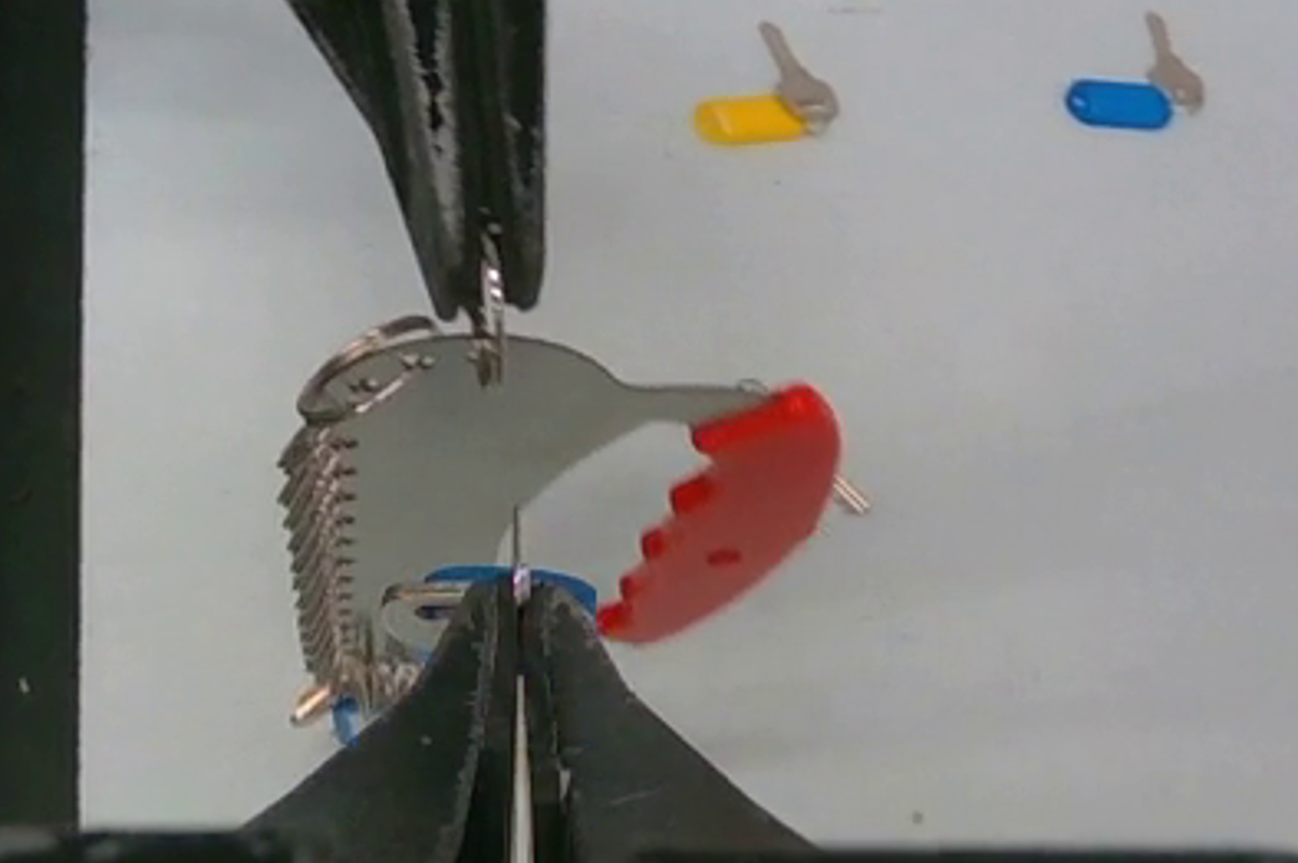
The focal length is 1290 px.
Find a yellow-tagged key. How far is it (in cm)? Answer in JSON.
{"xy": [739, 120], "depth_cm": 50.6}
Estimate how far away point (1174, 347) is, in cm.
49.0
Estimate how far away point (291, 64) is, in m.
0.49
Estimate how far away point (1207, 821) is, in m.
0.41
